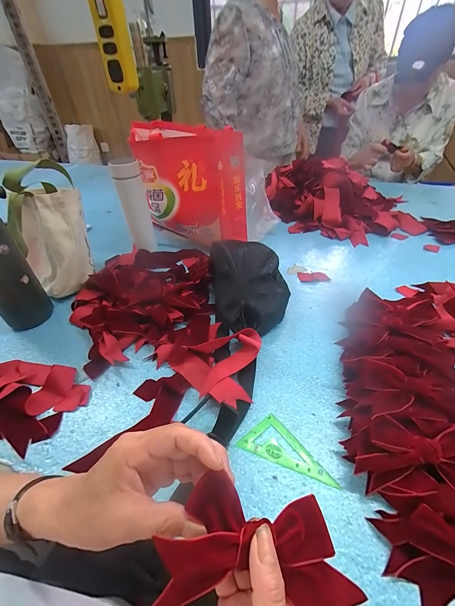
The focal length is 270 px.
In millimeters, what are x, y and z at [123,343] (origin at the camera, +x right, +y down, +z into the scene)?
(-181, 70, 473)

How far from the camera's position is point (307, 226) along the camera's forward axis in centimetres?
78.2

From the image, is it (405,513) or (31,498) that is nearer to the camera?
(31,498)

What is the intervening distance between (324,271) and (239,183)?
291 millimetres

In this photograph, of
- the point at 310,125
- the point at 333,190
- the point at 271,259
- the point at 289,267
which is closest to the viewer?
the point at 271,259

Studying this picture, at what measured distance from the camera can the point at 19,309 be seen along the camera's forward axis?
490 millimetres

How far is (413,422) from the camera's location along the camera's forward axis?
328 millimetres

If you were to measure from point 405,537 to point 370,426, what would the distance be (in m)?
0.101

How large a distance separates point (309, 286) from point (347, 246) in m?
0.212

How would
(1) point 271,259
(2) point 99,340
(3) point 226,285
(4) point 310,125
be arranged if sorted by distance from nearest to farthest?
(2) point 99,340 < (3) point 226,285 < (1) point 271,259 < (4) point 310,125

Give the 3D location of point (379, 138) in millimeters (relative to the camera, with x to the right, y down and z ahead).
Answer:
(638, -693, 1136)

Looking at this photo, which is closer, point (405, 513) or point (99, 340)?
point (405, 513)

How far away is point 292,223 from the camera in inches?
31.62

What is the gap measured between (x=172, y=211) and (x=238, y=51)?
2.059 ft

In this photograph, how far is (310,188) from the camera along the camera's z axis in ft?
2.609

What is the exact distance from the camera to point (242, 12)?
832 mm

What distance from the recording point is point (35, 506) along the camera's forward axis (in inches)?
8.20

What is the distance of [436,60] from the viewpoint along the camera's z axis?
0.897 m

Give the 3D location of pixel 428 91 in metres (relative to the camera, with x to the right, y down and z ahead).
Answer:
(0.729, -0.766, 0.982)

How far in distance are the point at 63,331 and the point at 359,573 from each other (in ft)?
1.791

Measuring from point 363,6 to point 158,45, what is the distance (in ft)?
2.861

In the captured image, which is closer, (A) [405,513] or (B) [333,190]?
(A) [405,513]

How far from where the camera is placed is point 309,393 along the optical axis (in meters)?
0.405
